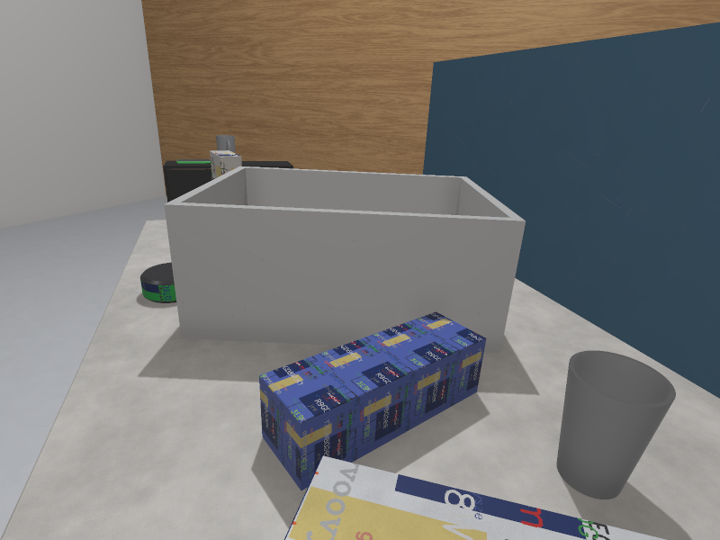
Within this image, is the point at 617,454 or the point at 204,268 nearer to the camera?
the point at 617,454

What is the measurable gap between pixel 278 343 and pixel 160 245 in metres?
0.460

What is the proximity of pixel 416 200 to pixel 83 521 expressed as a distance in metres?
0.618

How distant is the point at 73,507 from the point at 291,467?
15.8 cm

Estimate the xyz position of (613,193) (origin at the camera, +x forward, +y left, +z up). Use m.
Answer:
(0.640, -0.383, 0.116)

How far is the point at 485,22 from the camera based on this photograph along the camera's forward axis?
7.968ft

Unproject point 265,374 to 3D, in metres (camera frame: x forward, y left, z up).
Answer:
(0.356, 0.080, -0.088)

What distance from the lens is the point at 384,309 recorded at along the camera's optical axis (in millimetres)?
511

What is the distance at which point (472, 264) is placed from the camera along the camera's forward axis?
1.600 feet

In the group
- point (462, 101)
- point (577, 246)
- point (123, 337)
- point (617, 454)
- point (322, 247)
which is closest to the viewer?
point (617, 454)

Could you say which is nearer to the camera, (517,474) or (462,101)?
(517,474)

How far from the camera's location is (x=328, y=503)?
21.0 cm

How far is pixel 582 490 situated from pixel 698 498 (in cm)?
9.5

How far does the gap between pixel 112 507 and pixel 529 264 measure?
2.457ft

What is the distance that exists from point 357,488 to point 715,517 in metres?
0.304

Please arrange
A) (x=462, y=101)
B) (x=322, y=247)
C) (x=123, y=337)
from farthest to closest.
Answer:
1. (x=462, y=101)
2. (x=123, y=337)
3. (x=322, y=247)

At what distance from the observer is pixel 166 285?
60.3cm

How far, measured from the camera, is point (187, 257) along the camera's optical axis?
0.490 metres

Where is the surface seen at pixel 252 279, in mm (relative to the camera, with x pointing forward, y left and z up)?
(499, 127, -11)

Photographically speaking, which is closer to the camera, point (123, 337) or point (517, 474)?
point (517, 474)

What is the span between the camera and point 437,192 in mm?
744

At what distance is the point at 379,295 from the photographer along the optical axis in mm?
504

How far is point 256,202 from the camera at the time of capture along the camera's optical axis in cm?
75.7
